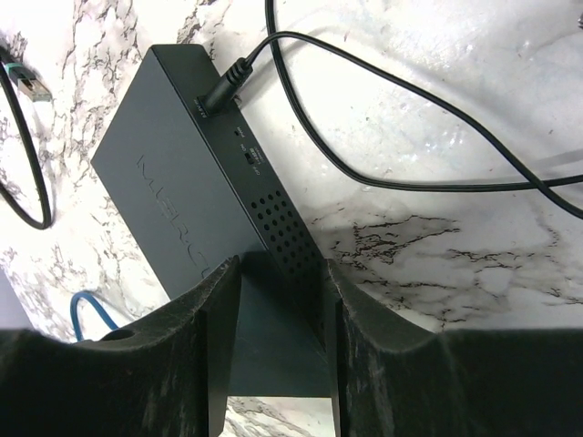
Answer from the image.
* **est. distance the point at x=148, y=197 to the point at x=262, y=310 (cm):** 8
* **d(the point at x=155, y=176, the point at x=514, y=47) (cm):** 14
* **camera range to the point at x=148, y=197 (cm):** 17
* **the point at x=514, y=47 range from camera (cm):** 9
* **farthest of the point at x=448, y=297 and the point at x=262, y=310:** point at x=262, y=310
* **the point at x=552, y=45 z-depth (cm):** 8
